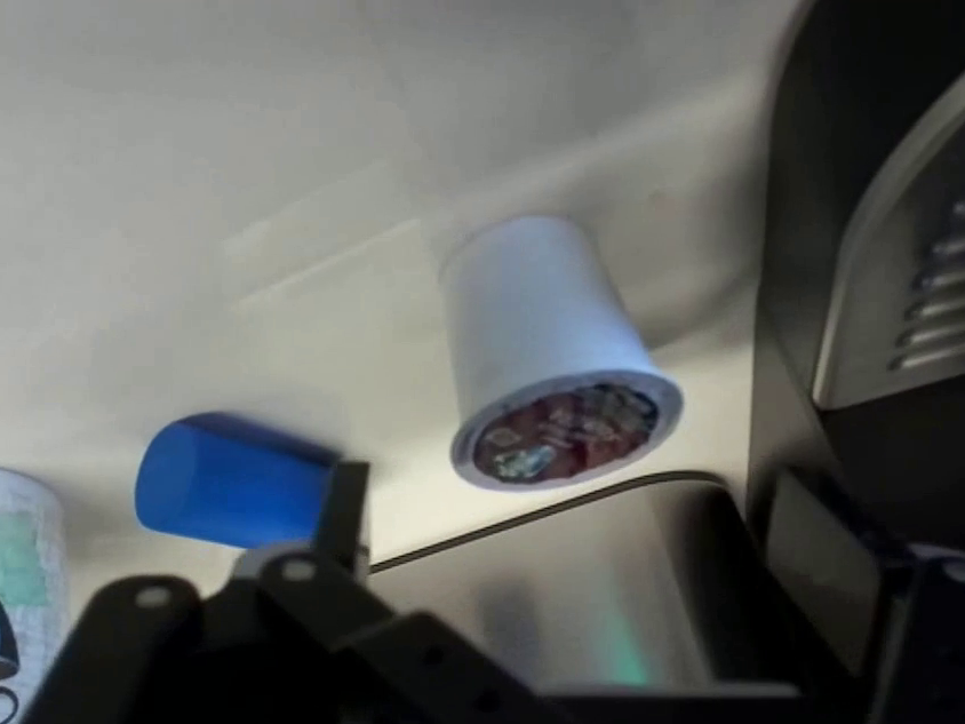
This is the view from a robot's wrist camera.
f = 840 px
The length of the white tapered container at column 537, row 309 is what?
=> 60 millimetres
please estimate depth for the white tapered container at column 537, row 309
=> 162 millimetres
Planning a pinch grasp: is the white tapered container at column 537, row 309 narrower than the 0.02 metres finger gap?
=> No
